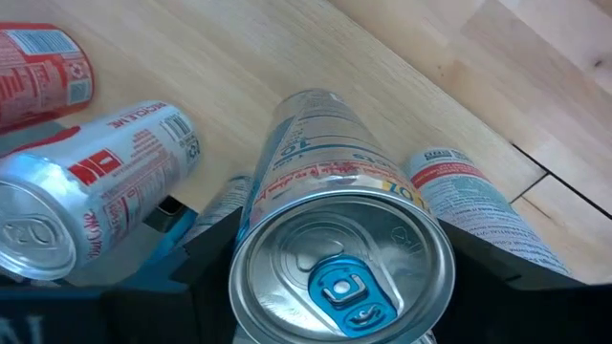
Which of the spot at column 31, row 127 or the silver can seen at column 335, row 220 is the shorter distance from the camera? Pretty sure it's the silver can seen at column 335, row 220.
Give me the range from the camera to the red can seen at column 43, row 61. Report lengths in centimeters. Depth: 19.0 cm.
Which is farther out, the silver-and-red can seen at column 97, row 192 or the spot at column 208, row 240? The silver-and-red can seen at column 97, row 192.
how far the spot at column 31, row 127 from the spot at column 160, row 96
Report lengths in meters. Around 0.084 m.
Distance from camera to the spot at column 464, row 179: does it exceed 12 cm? Yes
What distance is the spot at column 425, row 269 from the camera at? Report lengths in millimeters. Roughly 72 mm from the viewpoint.
